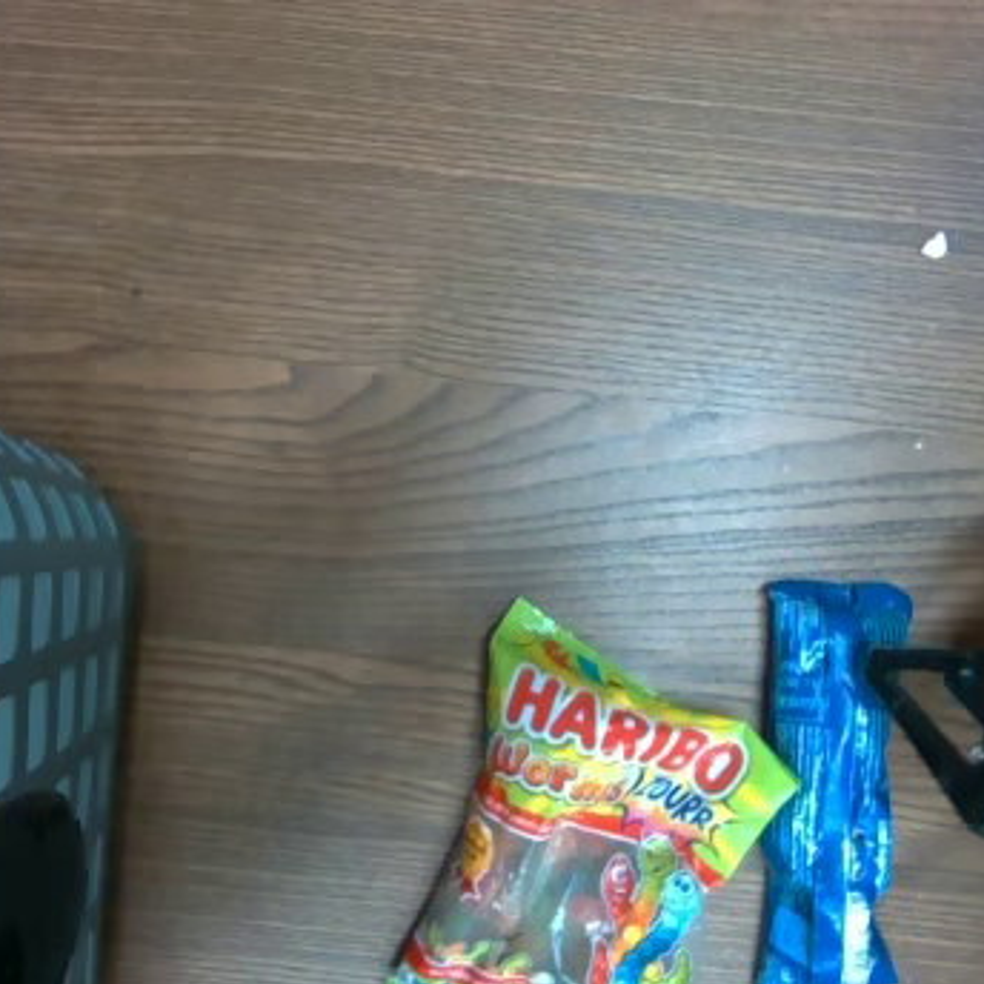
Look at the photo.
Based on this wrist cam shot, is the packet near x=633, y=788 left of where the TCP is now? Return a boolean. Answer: false
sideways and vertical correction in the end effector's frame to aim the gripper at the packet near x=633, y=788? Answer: right: 29 millimeters, down: 190 millimeters
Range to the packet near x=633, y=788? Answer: 374 millimeters
